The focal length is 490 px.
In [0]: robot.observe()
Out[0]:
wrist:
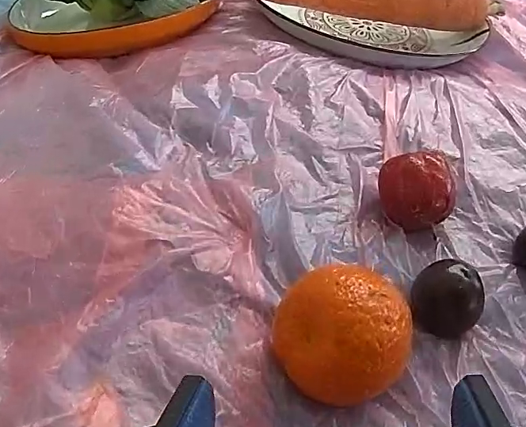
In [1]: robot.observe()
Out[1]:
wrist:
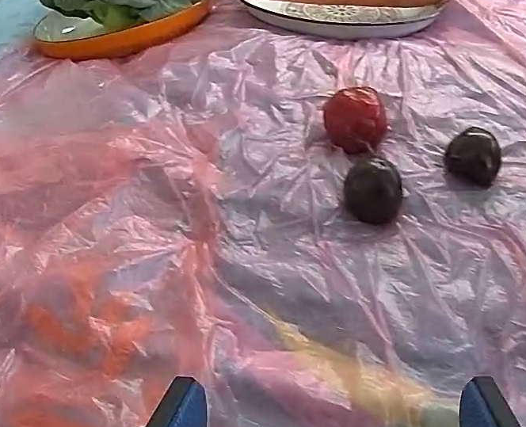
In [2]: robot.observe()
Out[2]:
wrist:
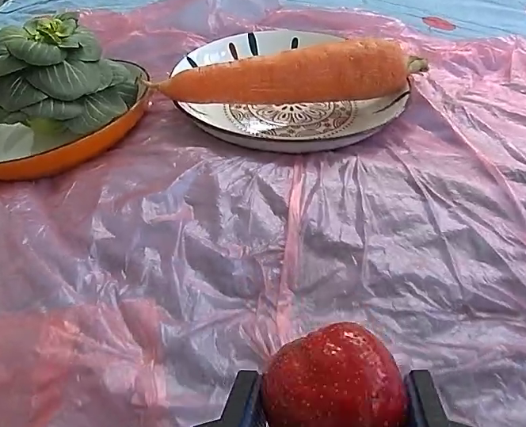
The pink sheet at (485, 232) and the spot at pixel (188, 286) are 0.163 m apart.
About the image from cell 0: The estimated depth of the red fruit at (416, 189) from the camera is 0.194 m.
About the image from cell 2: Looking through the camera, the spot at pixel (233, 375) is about 0.198 m away.
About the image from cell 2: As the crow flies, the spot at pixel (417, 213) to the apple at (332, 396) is 0.193 m.
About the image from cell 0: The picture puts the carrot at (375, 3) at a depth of 0.314 m.
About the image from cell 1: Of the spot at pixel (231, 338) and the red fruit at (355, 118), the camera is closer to the spot at pixel (231, 338).
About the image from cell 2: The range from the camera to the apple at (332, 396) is 0.093 m.
